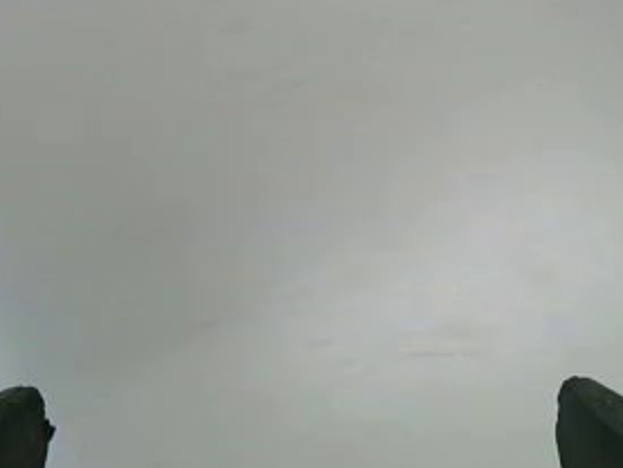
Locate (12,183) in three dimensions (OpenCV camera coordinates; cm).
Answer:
(-13.7, -2.3, 41.3)

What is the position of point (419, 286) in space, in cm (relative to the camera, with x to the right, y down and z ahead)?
(4.7, 2.3, 38.5)

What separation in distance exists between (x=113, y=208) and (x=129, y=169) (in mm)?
19

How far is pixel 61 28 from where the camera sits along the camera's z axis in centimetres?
42.8

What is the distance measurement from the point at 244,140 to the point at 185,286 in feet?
0.234

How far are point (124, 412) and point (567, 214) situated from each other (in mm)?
211

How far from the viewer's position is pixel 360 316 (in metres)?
0.385

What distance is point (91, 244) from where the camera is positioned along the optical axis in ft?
1.323

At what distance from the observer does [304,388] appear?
0.380m

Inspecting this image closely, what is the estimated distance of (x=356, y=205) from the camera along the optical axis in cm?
39.6

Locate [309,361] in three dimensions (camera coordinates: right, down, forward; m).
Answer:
(-0.001, 0.055, 0.383)

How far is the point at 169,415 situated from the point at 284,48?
174mm

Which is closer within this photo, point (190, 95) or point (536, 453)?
point (536, 453)

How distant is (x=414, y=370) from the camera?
377 mm

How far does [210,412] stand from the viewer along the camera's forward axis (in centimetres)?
38.1

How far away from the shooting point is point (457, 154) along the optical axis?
397 millimetres

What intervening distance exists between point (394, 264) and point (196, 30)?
144 millimetres

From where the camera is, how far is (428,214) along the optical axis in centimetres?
39.2

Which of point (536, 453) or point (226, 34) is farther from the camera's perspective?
point (226, 34)

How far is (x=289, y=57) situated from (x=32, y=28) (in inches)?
4.88
